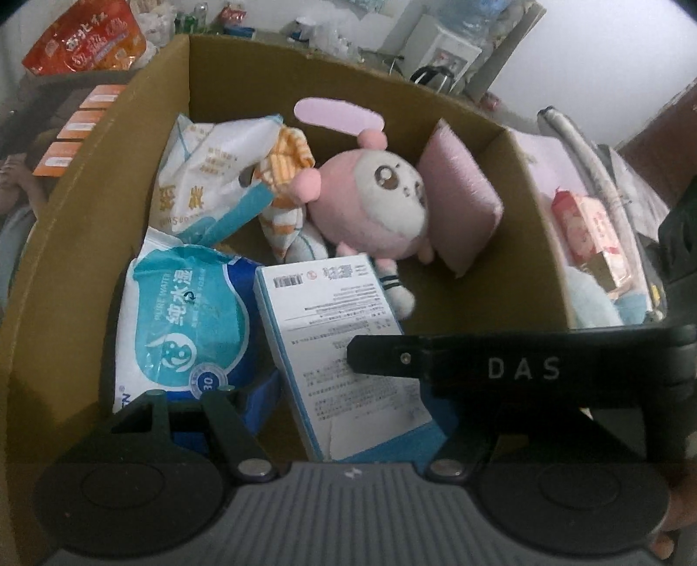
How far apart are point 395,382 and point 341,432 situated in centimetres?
3.5

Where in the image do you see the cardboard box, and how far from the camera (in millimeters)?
[104,144], 108 millimeters

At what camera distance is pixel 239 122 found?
0.646ft

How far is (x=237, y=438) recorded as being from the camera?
7.1 centimetres

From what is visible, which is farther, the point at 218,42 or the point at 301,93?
the point at 301,93

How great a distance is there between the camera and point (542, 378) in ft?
0.233

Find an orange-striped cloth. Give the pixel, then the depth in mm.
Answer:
(285,173), 212 mm

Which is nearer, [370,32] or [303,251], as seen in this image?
[303,251]

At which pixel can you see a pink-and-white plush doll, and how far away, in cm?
(379, 204), 20.2 cm

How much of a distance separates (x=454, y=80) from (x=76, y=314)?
160.4 centimetres

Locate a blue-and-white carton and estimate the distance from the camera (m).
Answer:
[343, 343], 0.149 m

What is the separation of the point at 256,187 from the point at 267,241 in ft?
0.167

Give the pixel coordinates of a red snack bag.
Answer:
(82,37)

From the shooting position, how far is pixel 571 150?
541mm

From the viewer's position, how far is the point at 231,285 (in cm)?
17.5

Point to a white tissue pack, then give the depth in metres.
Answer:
[209, 170], 0.181 metres

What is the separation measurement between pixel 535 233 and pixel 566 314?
2.69 inches

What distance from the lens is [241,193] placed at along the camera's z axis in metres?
0.185

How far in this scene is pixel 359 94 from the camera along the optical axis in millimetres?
221

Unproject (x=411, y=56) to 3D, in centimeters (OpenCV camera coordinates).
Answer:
(28.7, -116.1, 124.4)

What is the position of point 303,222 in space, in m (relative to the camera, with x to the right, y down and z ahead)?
(-0.033, -0.050, 0.214)

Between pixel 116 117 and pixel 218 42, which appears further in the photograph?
pixel 218 42

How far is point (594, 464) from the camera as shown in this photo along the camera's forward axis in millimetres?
49
